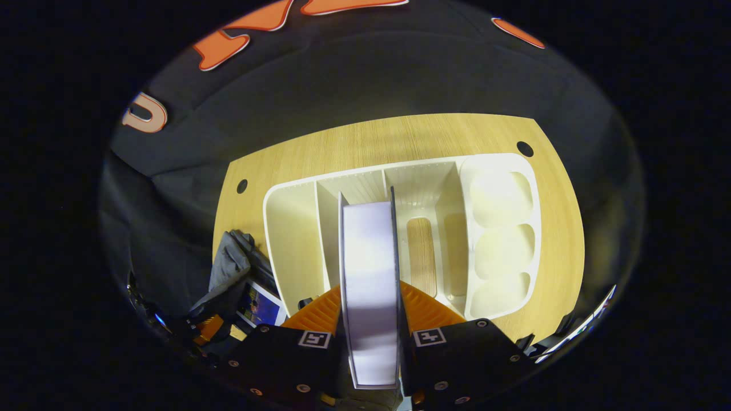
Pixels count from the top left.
How far back from the lens is the open schoolbag located at (231, 265)? Roughly is fine.
Answer:
Roughly 36 cm from the viewpoint.
I need the actual distance from the open schoolbag located at (231, 265) to the point at (292, 110), not the on-screen one. Roughly is fine.
Answer:
It's about 47 cm.
How far does the point at (260, 240) lie from the point of view of this shot? Roughly is fine.
Answer:
Roughly 42 cm.
Can you tell how far the book located at (370, 274) is from the camera? Roughly is fine.
Answer:
I'd estimate 11 cm.
The point at (292, 110) — depth? Roughly is fine.
Answer:
Close to 35 cm.
In terms of distance from the camera, does the point at (431, 216) exceed the point at (260, 153)? Yes or no?
Answer:
No.
I need the actual distance from the point at (242, 149) to the book located at (370, 274), not the on-screen one. Roughly is fine.
Answer:
63 cm or so.
